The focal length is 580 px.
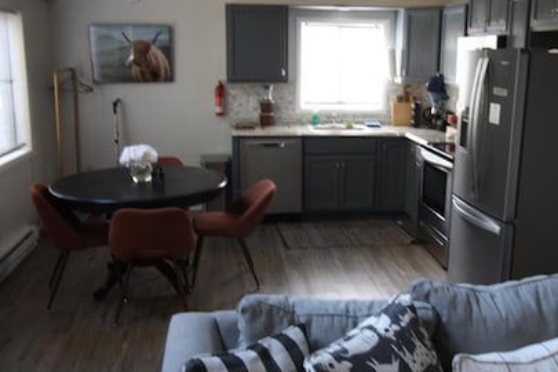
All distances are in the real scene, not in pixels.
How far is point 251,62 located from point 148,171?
2.22m

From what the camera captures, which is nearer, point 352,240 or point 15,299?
point 15,299

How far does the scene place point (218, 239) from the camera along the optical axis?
5.32 meters

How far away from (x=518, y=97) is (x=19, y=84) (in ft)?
13.0

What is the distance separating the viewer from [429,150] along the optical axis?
4.93 m

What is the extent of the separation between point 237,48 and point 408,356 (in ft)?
15.2

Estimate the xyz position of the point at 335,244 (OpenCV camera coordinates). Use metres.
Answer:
(0.51, 0.52, 5.23)

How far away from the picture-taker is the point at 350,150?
18.9 ft

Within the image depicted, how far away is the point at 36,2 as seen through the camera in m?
5.34

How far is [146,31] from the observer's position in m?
5.83

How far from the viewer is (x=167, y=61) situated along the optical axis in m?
5.91

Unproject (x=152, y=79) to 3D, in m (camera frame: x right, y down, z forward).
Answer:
(-1.28, -1.08, 5.93)

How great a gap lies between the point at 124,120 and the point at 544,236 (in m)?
4.21

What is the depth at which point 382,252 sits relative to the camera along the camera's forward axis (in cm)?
500

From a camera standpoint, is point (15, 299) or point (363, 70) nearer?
point (15, 299)

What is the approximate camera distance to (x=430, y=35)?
5.64 metres

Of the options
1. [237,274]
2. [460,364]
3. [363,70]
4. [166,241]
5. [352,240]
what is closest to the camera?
[460,364]

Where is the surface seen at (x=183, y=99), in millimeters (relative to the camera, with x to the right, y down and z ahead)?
(-978, -891, 6054)

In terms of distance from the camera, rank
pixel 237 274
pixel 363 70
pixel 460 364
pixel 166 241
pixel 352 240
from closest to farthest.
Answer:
pixel 460 364
pixel 166 241
pixel 237 274
pixel 352 240
pixel 363 70

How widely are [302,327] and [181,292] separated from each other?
6.98 ft

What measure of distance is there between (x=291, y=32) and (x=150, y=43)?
1.46 metres

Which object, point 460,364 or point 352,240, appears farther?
point 352,240

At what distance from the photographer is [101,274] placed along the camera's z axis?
14.7 ft
